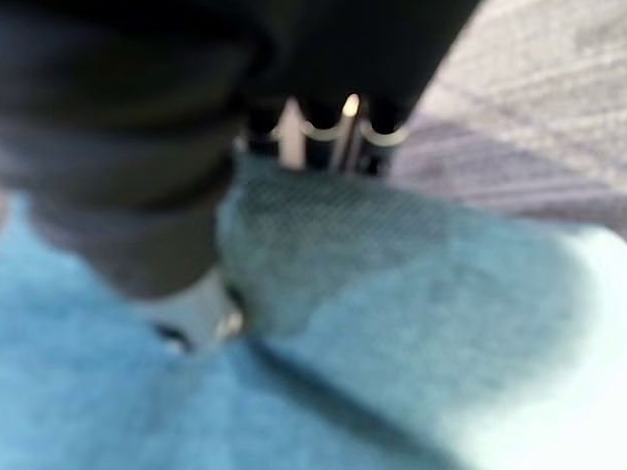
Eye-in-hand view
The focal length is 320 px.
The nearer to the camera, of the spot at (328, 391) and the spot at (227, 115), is the spot at (227, 115).
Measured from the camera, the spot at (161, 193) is 2.5 in away.
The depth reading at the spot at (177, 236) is 2.9 in.
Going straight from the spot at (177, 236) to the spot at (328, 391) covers 3.9 in.
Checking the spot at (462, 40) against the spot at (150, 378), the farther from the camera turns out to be the spot at (462, 40).
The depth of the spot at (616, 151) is 11.9 in.
